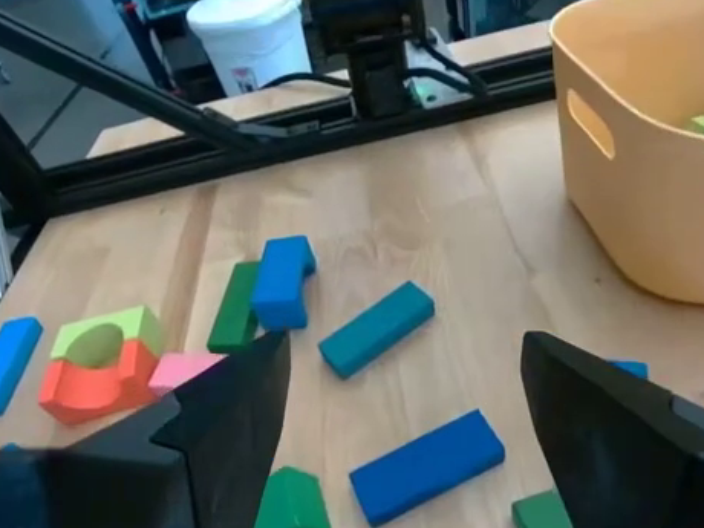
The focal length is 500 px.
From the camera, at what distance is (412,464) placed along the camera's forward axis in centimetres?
23.5

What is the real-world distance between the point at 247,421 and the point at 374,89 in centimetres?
41.3

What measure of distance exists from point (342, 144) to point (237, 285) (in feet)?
0.637

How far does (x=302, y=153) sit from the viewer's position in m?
0.480

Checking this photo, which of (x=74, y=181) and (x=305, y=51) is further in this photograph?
(x=305, y=51)

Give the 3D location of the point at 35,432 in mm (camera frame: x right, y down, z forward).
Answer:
(-199, 106, 315)

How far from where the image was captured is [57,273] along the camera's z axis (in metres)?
0.437

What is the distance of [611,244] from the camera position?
29.5 centimetres

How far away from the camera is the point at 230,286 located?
35.0 cm

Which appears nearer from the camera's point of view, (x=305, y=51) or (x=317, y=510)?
(x=317, y=510)

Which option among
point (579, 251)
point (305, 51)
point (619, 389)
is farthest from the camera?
point (305, 51)

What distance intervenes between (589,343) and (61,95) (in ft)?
11.941

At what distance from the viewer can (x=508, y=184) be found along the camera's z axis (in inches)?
15.21

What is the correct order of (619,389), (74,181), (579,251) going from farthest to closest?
(74,181) > (579,251) > (619,389)

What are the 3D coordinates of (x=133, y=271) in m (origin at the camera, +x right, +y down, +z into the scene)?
(-0.181, 0.006, 0.414)

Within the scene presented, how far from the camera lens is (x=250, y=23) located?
1670mm

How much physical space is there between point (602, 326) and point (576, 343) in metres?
0.020

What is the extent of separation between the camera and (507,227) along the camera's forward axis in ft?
1.159

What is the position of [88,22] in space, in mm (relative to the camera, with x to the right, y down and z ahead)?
(-1640, -1501, 3082)

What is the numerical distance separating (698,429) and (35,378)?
39.6cm

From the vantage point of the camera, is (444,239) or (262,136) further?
(262,136)

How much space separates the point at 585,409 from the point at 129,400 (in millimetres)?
293

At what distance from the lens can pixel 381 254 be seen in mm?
361
